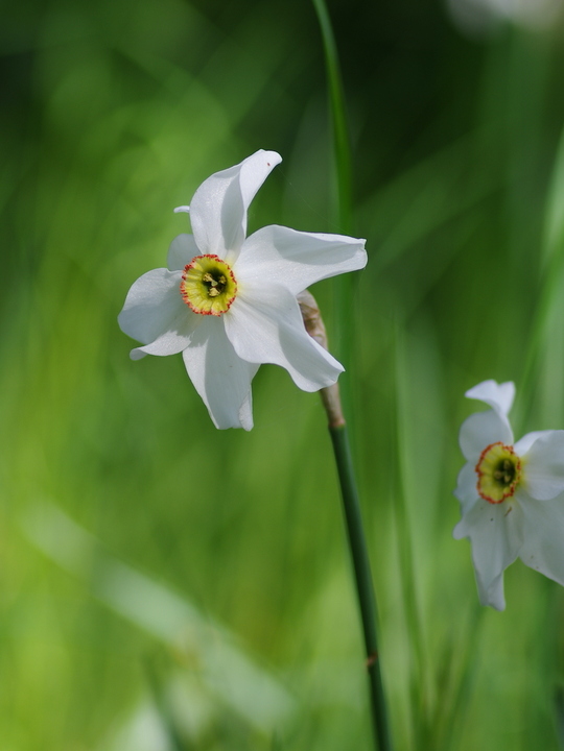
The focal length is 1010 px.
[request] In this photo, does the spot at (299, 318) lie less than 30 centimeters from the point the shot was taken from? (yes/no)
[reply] yes
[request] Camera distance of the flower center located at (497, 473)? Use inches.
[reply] 8.9 inches
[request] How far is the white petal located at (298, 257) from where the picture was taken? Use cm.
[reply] 21.3 centimeters
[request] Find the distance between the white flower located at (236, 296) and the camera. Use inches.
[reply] 8.7 inches
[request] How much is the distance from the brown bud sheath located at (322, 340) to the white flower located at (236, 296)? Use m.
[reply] 0.021 meters
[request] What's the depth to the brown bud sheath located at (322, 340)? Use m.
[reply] 0.217 meters
